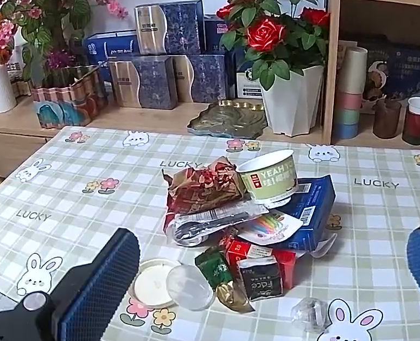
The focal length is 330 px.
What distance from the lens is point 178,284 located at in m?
0.467

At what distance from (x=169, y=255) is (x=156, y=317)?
114 millimetres

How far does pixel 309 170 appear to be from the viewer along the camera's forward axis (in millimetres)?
664

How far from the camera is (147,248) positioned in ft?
1.742

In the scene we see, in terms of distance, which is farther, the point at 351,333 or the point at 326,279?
the point at 326,279

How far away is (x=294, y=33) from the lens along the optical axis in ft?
2.208

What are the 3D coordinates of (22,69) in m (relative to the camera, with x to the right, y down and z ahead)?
(-0.862, -0.415, 1.281)

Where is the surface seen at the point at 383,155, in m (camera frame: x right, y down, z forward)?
(0.385, -0.028, 0.677)

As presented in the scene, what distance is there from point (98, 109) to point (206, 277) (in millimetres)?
823

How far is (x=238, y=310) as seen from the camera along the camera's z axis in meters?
0.419

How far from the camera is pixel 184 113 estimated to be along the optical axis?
1.014 metres

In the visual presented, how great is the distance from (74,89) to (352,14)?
2.878 feet

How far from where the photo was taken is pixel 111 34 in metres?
1.132

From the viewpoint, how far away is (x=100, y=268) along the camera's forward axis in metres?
0.093

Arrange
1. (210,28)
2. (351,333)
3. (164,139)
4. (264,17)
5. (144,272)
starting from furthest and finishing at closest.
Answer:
(210,28)
(164,139)
(264,17)
(144,272)
(351,333)

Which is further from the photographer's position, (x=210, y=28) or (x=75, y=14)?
(x=75, y=14)

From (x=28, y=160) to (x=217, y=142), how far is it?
511mm
